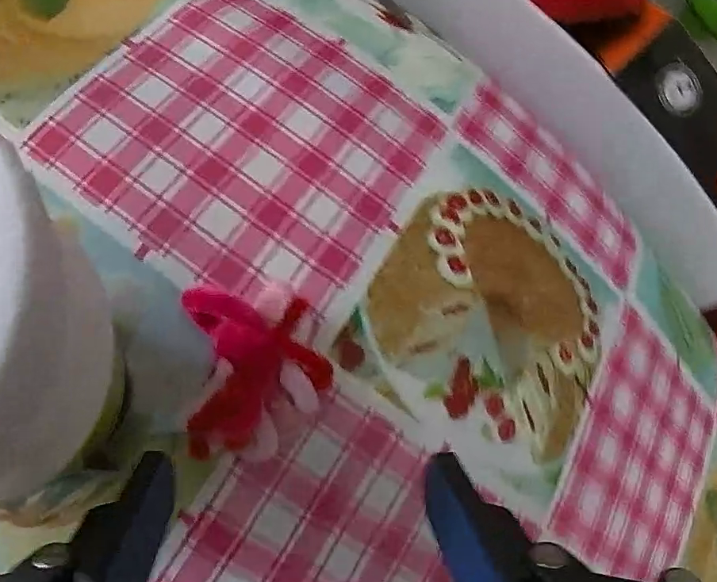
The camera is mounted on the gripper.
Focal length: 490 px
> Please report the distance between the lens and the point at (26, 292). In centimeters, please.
Approximately 4.0 centimeters
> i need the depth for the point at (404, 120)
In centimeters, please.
Approximately 19.5 centimeters
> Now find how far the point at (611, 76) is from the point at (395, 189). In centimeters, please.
Approximately 16.9 centimeters
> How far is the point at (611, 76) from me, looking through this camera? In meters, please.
Approximately 0.236 meters
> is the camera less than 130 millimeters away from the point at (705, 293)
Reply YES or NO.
NO
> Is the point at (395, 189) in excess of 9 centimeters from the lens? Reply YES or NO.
YES
